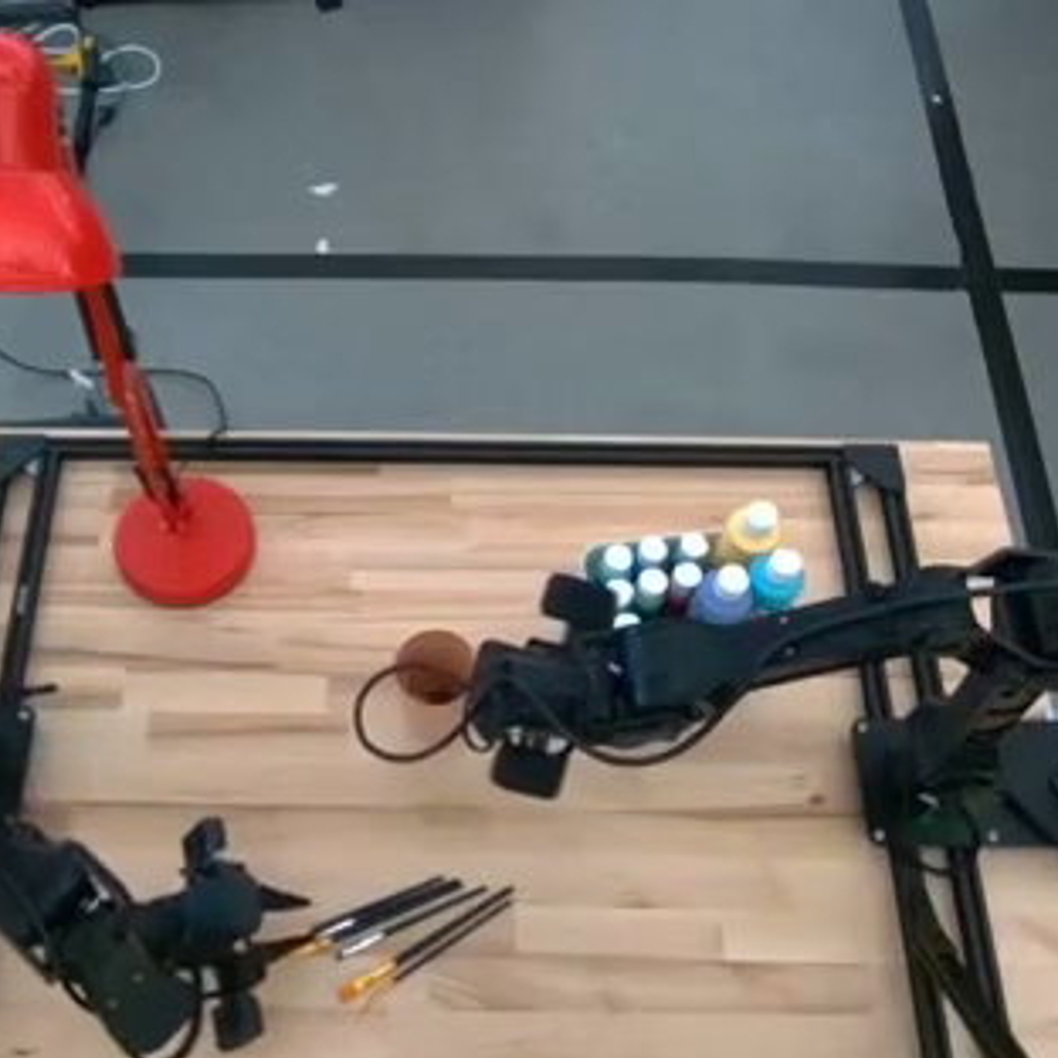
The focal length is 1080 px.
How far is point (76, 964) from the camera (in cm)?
76.7
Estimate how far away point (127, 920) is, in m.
0.816
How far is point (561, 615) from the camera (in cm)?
90.0
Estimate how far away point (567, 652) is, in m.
0.912
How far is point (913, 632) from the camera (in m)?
0.666
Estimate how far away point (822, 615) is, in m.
0.702
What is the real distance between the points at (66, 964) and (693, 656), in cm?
48.9
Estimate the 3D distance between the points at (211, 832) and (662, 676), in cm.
39.3
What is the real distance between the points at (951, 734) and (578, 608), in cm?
31.7
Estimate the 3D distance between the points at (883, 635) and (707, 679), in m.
0.114
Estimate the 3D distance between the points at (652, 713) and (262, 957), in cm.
36.7
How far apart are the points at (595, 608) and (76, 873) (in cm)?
45.7
